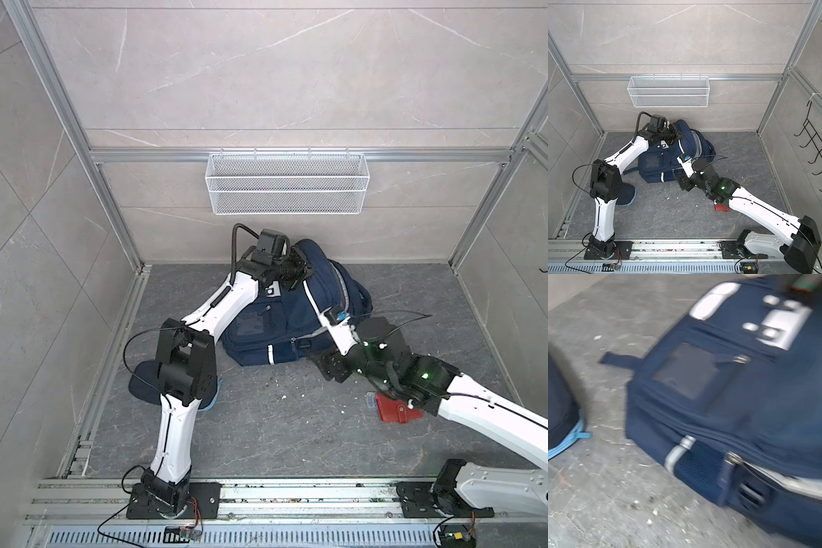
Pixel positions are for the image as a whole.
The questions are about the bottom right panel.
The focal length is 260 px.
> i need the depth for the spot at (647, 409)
about 35.2 centimeters
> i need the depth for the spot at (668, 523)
about 32.0 centimeters
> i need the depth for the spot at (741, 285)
about 43.8 centimeters
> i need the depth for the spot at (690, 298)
about 55.4 centimeters
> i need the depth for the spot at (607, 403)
about 42.5 centimeters
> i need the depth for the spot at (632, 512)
about 33.1 centimeters
